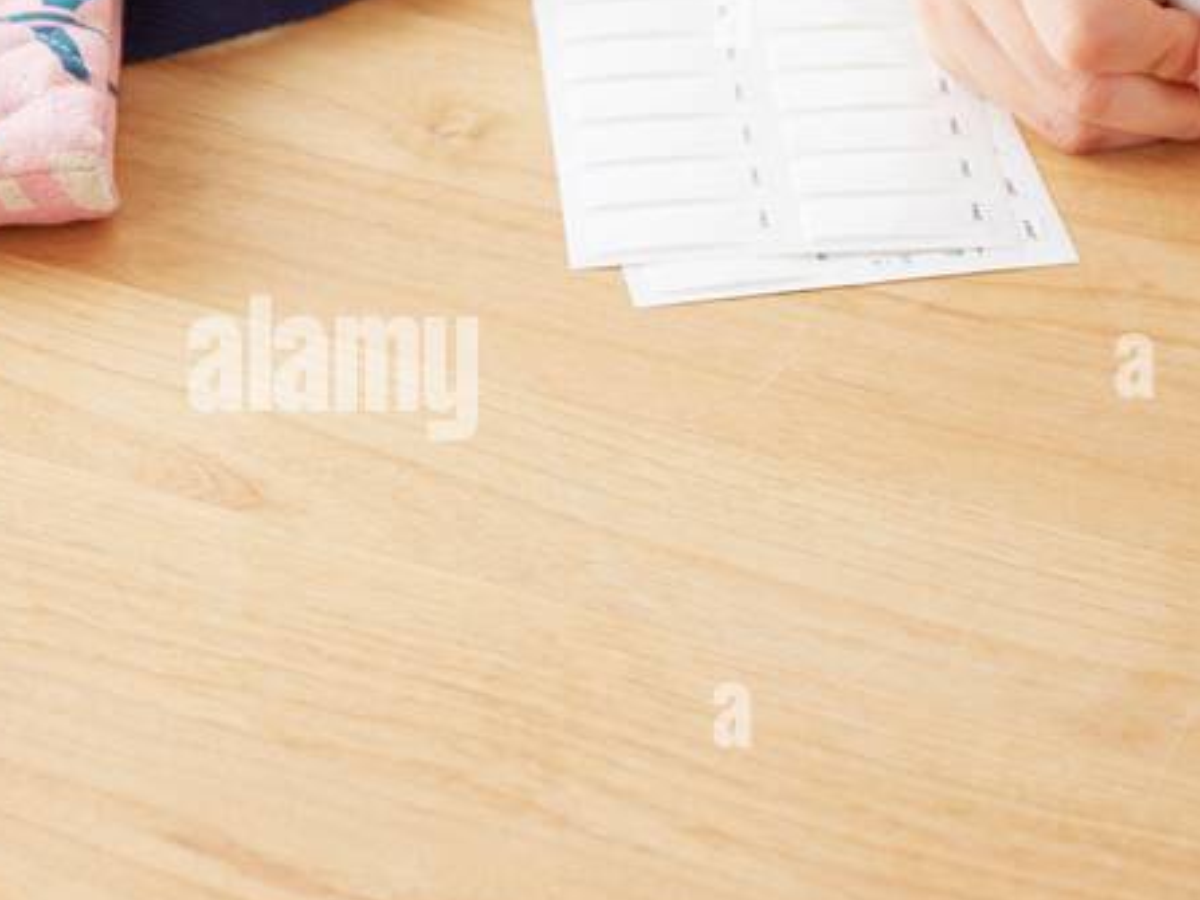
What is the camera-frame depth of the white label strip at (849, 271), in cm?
82.6
